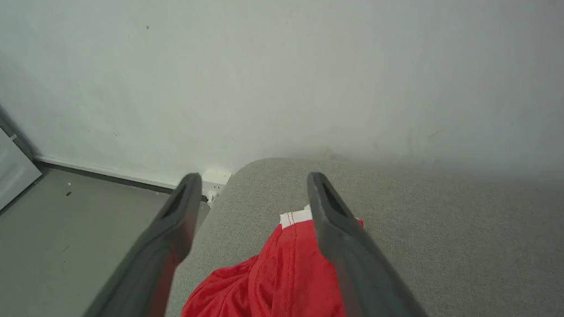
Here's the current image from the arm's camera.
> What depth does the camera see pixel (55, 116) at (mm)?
880
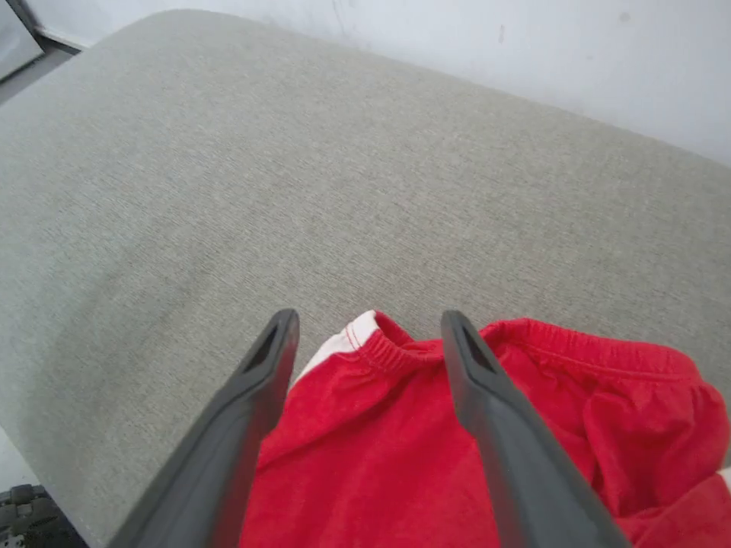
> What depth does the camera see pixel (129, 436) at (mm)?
233
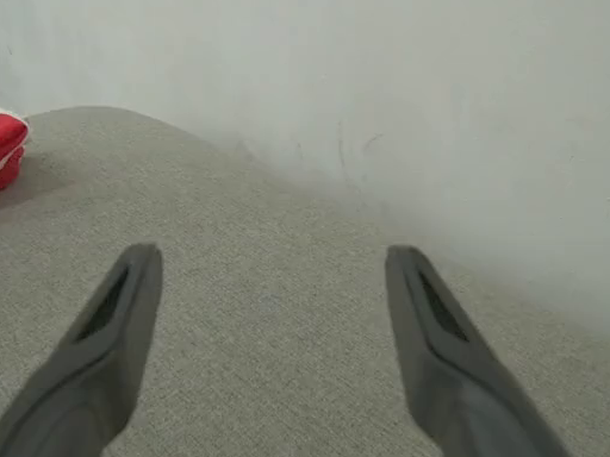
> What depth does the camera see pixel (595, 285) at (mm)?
450
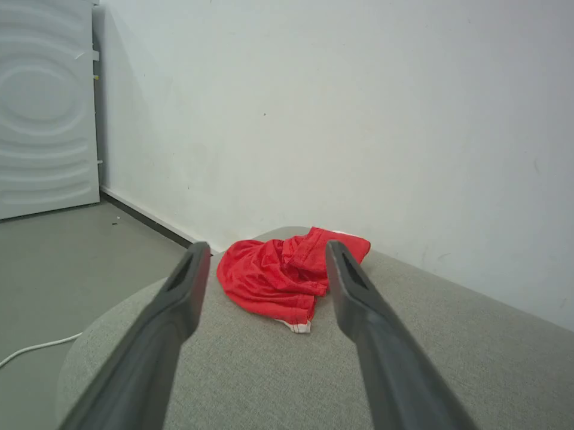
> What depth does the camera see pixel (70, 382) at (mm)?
298
